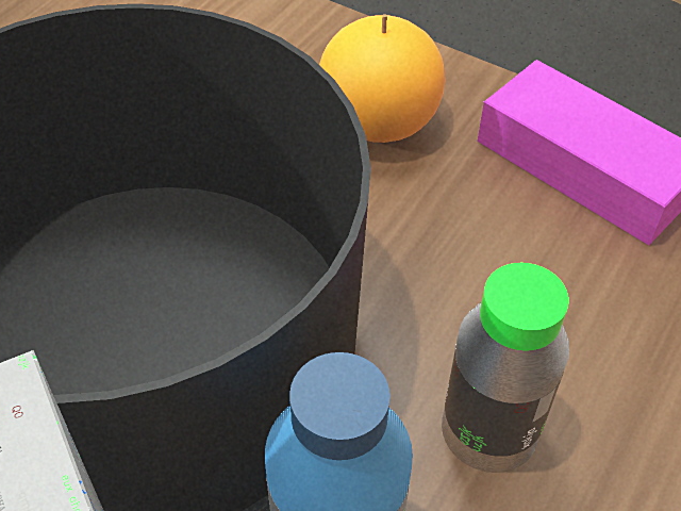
Question: nearer the camera? the bottle seen at 338,442 or the block seen at 594,150
Answer: The closer one is the bottle.

Question: Where along the depth axis is pixel 219,361, counting from the camera? I need it in centimeters.
Answer: Roughly 29.9 centimeters from the viewpoint.

Question: How far does pixel 173,43 lie from the point of view of this shot? I need it in centimeters.
Answer: About 42.5 centimeters.

Question: Can you measure the bottle seen at 338,442 to pixel 259,250? I need it in centimeters.
Answer: About 20.7 centimeters apart.

Question: Pixel 602,34 vs pixel 259,250, which is nearer the lens?
Answer: Closer: pixel 259,250

Question: From the camera, how far is pixel 310,220? I need it in centimeters.
Answer: Around 46.1 centimeters.

Question: Based on this photo, what's the distance between the block seen at 594,150 and pixel 173,43? I need it in centimeters.
Answer: About 21.5 centimeters, straight-line.

